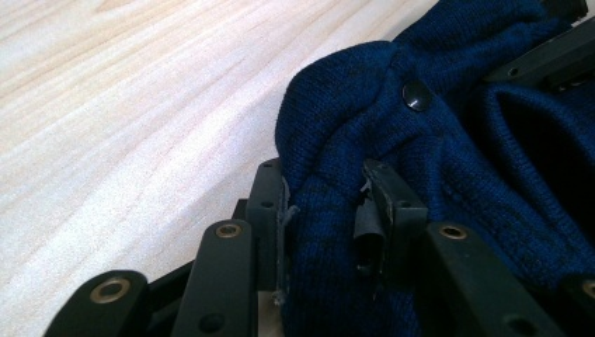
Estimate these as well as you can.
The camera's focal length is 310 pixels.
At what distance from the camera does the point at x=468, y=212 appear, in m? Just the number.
0.091
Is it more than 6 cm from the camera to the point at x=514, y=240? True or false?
true
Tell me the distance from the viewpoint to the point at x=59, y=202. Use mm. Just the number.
105
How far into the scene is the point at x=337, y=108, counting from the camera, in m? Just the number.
0.089
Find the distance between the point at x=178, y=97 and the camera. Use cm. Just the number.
12.5
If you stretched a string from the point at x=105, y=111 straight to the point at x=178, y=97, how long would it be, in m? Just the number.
0.028
